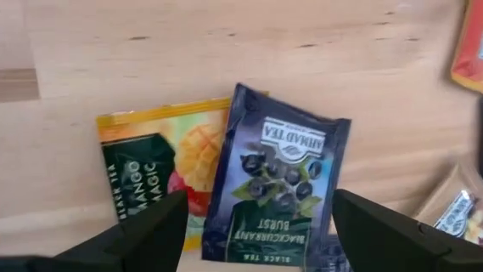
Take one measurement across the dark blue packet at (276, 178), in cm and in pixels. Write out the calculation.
Real size ≈ 7.5 cm
Edge pixels: (258, 263), (293, 107)
Size in pixels = √((293 − 258)² + (263 − 107)²) = 160 px
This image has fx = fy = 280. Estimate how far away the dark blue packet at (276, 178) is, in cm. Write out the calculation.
Depth = focal length × real size ÷ size in pixels = 280 × 7.5 ÷ 160 = 13.1 cm
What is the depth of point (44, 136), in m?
0.114
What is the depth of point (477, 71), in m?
0.156
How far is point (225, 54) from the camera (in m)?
0.128
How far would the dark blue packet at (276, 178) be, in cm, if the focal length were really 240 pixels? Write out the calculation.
Depth = focal length × real size ÷ size in pixels = 240 × 7.5 ÷ 160 = 11.2 cm
